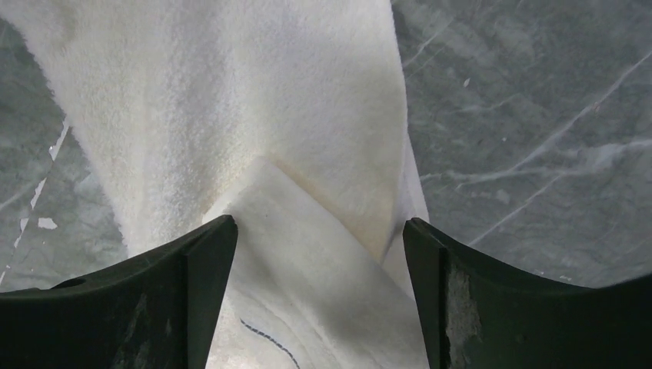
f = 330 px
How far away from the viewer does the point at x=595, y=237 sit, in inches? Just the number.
7.2
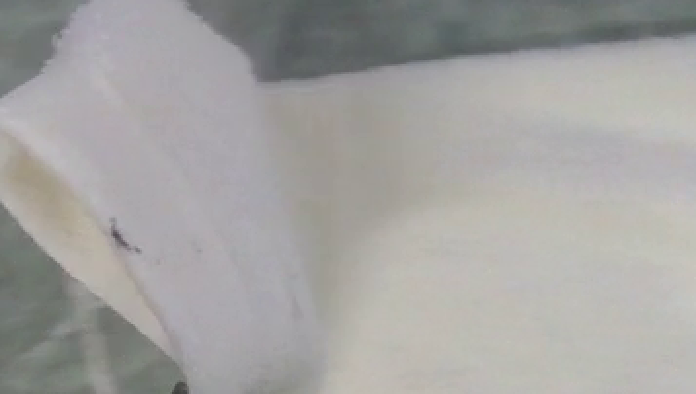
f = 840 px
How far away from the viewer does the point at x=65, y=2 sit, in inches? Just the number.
12.8
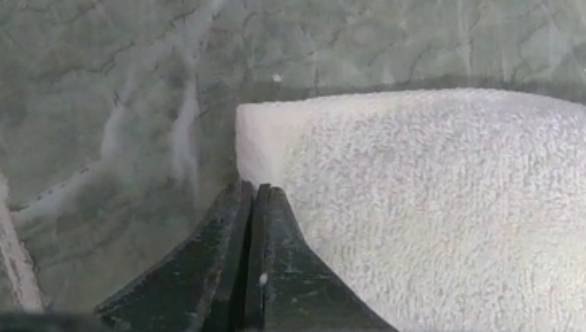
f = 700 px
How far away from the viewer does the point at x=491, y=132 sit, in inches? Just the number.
6.7
